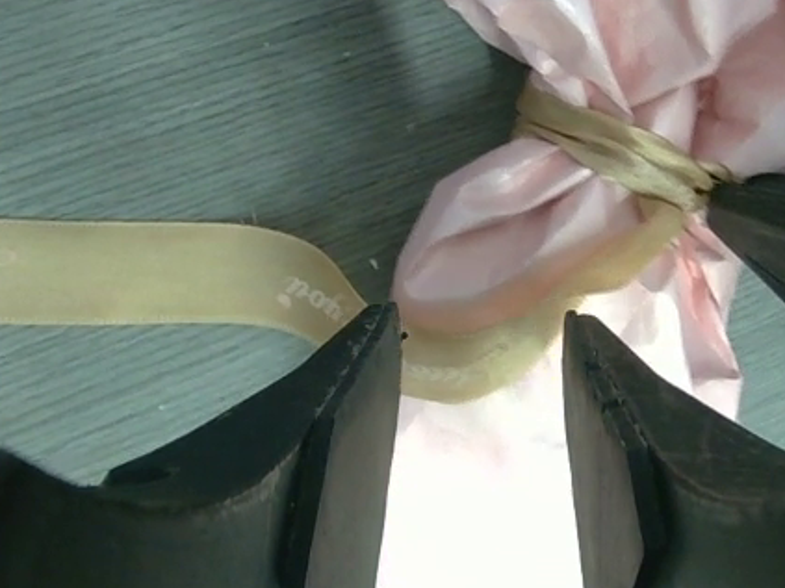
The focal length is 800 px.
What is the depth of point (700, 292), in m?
0.187
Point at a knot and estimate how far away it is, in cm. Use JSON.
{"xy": [620, 149], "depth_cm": 16.7}
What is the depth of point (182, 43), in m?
0.173
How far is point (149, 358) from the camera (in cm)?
19.6
